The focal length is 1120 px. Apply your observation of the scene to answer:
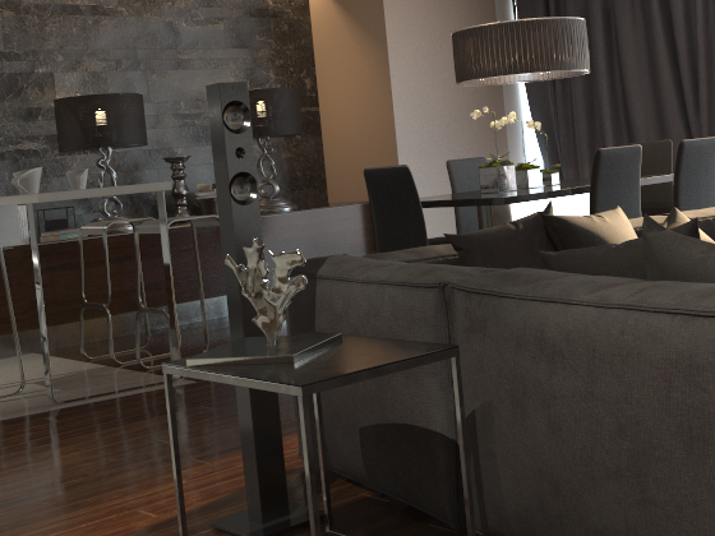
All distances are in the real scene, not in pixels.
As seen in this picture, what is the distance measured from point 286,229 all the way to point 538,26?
9.64 ft

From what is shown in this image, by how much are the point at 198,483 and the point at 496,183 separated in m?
3.05

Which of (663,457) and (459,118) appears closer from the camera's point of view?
(663,457)

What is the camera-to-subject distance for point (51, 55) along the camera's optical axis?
803cm

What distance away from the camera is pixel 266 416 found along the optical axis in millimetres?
3275

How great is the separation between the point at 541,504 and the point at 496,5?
748 cm

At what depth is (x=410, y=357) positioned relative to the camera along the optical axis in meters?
2.56

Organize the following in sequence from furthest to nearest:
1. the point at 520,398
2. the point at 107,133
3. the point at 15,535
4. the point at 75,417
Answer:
1. the point at 107,133
2. the point at 75,417
3. the point at 15,535
4. the point at 520,398

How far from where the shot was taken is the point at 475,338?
2.79 meters

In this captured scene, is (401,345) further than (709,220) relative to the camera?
No

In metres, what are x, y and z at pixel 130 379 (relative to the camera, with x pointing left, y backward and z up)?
(1.16, -5.97, -0.57)

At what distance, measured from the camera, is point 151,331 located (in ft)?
25.5

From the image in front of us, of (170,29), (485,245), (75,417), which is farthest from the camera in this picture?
(170,29)

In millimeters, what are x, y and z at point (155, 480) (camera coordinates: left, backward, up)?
(680, -3949, -714)

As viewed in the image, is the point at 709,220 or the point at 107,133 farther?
the point at 107,133

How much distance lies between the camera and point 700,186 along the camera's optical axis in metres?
6.10

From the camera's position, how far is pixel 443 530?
309 centimetres

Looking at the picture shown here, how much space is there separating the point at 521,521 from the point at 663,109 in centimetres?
659

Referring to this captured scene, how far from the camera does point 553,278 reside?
2.69m

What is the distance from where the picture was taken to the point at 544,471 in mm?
2544

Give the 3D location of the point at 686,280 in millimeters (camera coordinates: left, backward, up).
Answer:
(-757, -2546, -29)

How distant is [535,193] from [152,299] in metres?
3.05

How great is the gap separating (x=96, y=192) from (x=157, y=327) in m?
2.52
